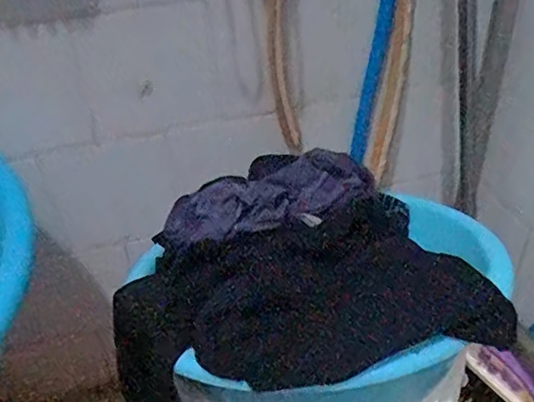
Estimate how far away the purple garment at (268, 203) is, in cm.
57.4
